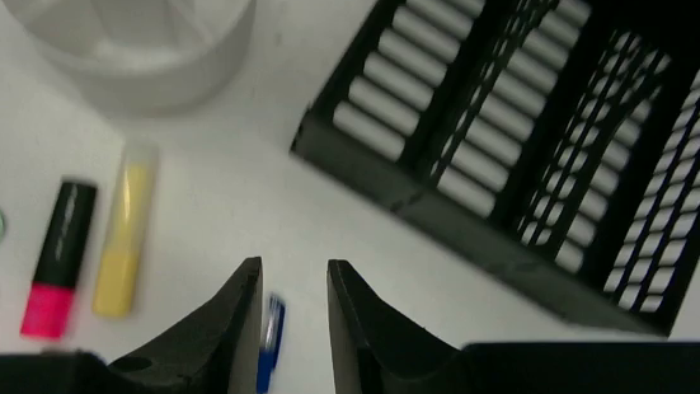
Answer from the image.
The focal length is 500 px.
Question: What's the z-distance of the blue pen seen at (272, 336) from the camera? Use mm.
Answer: 342 millimetres

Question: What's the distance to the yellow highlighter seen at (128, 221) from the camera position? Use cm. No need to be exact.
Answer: 33 centimetres

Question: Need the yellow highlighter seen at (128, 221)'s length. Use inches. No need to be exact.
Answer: 5 inches

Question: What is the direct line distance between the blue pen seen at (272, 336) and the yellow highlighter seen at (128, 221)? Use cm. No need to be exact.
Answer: 12 centimetres

